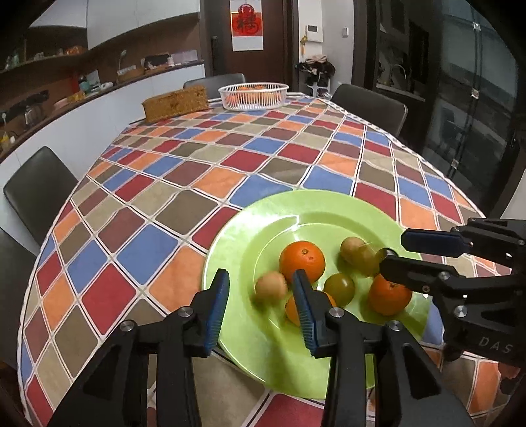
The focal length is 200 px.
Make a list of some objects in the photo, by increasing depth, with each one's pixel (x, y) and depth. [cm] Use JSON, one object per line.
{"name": "orange fruit", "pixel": [386, 298], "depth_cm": 13.0}
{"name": "green plate", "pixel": [261, 341], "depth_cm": 13.3}
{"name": "orange fruit", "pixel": [291, 313], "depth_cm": 13.7}
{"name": "green round fruit", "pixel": [340, 286], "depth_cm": 14.7}
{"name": "brown egg", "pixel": [271, 287], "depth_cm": 15.0}
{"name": "orange fruit", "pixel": [305, 255], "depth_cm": 15.7}
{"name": "black chair", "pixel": [389, 114], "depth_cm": 46.7}
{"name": "white plastic basket", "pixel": [251, 96], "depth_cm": 57.8}
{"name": "orange fruit", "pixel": [232, 99], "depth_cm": 59.6}
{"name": "brown wicker basket", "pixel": [193, 99], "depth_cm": 62.8}
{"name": "black chair", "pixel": [212, 84], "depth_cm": 89.7}

